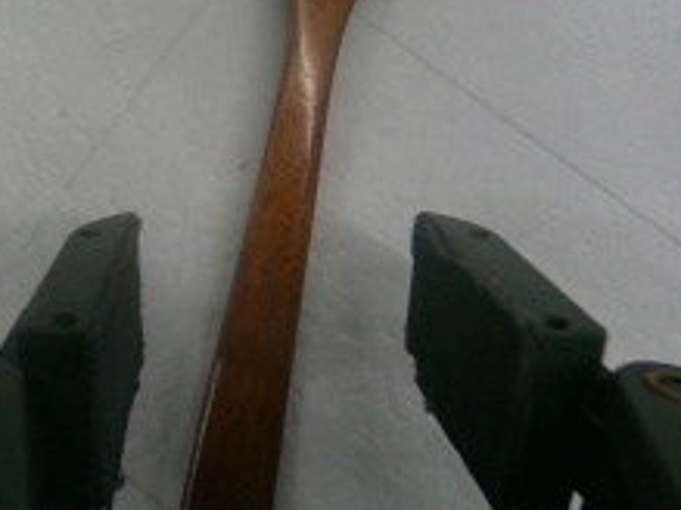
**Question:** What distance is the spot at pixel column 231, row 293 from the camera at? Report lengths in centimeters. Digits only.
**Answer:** 11.5

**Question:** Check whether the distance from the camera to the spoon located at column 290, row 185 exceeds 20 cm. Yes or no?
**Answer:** No.

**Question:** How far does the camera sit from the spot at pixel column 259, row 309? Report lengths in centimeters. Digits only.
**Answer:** 11.4

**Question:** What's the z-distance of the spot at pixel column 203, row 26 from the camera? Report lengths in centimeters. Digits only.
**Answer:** 12.0

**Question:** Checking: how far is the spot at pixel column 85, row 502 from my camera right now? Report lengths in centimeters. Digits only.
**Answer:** 7.0

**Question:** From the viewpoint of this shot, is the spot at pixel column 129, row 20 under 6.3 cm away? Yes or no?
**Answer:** No.

